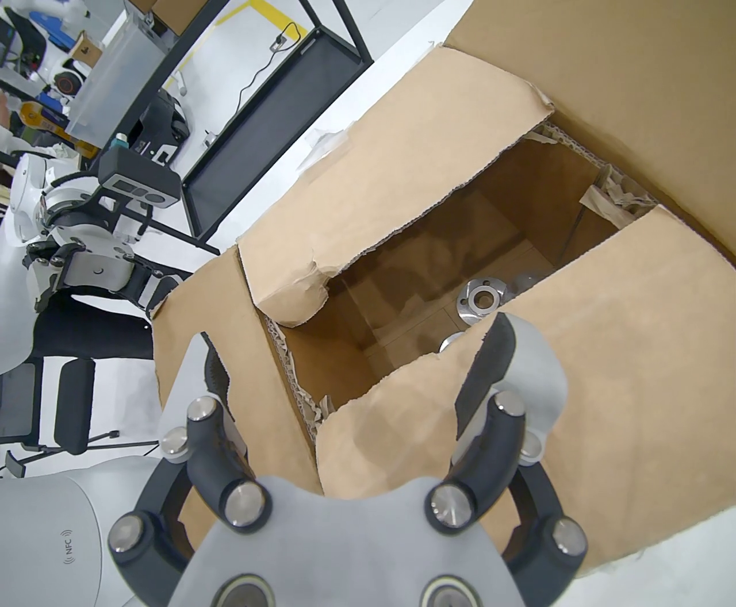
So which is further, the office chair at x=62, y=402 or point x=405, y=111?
office chair at x=62, y=402
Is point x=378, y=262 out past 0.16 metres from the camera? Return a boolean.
True
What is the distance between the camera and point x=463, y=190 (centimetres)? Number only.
33.0
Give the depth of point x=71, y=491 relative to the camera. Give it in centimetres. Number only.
32.7
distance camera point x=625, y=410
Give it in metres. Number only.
0.113
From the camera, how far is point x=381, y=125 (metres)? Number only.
0.207
